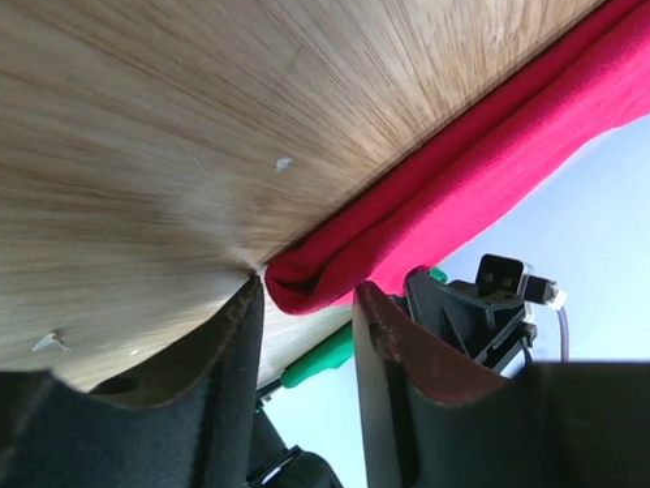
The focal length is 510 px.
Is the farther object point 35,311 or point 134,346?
point 134,346

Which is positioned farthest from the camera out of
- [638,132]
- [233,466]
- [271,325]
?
[638,132]

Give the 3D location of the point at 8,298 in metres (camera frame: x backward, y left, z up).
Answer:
(-0.072, 0.045, -0.008)

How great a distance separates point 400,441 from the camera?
6.3 cm

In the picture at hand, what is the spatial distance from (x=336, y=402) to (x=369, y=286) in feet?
2.535

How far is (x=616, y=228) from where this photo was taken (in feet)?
2.349

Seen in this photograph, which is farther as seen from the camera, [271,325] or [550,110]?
[271,325]

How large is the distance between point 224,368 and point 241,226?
0.032 metres

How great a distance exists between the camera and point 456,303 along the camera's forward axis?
362mm

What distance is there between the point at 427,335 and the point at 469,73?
58 mm

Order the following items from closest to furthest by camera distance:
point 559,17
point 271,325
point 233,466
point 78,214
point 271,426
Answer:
point 78,214, point 233,466, point 559,17, point 271,325, point 271,426

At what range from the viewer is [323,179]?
112 millimetres

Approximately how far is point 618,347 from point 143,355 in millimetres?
741

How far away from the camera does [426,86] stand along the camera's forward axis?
0.103m

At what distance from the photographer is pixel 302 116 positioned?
0.265 feet

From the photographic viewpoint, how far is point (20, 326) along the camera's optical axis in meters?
0.082

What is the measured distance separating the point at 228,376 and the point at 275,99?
0.144ft

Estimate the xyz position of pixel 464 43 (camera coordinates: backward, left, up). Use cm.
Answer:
(-9.5, -2.6, 3.8)

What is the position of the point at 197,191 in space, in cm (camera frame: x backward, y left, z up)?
(-8.0, 2.0, 0.8)

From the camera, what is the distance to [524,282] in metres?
0.438

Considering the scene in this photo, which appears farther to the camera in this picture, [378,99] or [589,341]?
[589,341]

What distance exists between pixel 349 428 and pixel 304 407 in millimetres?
84

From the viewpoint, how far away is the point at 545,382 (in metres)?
0.034
